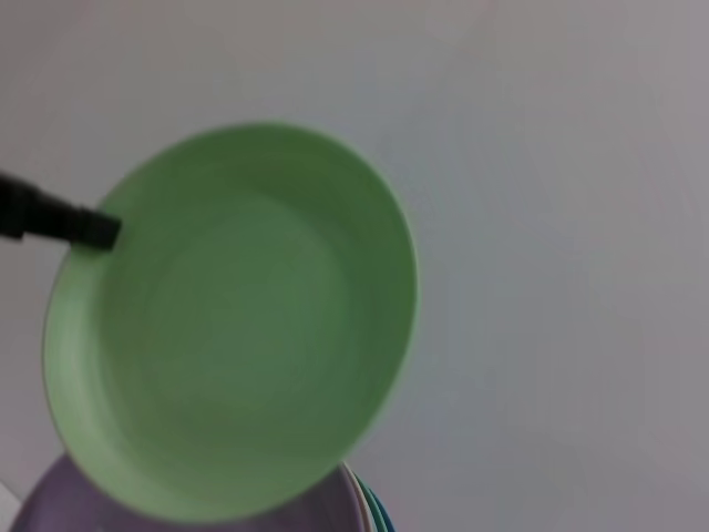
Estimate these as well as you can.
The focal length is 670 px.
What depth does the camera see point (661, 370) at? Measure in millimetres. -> 537 millimetres
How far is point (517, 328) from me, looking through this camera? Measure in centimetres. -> 55.6 centimetres
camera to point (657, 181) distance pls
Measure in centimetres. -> 57.7 centimetres
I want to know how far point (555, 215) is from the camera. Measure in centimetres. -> 57.8 centimetres
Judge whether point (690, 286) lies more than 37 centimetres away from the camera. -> yes
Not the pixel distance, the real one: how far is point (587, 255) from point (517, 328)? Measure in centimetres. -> 8.6 centimetres
